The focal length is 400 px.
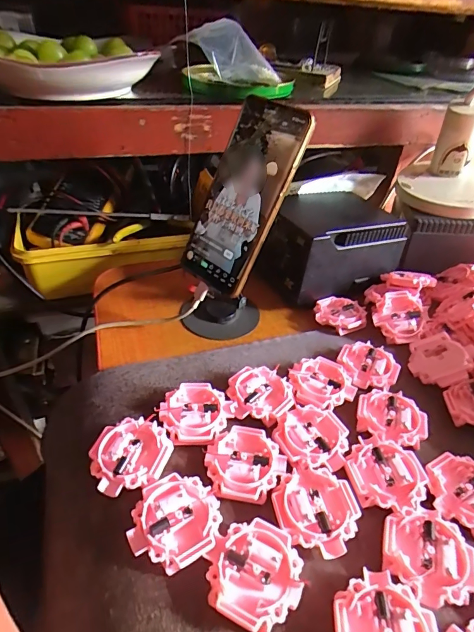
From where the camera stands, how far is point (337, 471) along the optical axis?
28.5cm

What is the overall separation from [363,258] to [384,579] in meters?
0.303

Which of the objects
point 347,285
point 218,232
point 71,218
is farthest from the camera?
point 71,218

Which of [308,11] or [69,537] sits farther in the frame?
[308,11]

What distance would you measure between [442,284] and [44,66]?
0.442m

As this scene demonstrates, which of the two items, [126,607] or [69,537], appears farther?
[69,537]

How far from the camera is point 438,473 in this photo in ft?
0.934

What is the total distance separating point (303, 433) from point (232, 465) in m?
0.060

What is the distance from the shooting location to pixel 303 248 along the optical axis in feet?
1.357

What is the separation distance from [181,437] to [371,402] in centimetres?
15.7

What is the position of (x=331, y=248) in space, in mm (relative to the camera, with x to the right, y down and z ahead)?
(95, -68, 406)

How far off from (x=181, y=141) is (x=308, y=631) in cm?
43.6

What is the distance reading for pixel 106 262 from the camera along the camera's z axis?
515 millimetres

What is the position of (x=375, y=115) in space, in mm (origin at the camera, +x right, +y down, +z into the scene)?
(173, -252, 505)

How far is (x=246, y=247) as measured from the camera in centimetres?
35.3

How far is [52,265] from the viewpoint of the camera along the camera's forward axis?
0.495m

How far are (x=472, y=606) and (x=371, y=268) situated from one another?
0.315 metres

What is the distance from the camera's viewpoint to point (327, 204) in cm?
53.8

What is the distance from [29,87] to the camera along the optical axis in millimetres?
356

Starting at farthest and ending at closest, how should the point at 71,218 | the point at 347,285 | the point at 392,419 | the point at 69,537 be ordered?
the point at 71,218, the point at 347,285, the point at 392,419, the point at 69,537

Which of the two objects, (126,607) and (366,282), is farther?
(366,282)

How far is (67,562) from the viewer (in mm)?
254

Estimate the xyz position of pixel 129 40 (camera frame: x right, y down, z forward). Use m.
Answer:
(-0.141, -0.363, 0.530)
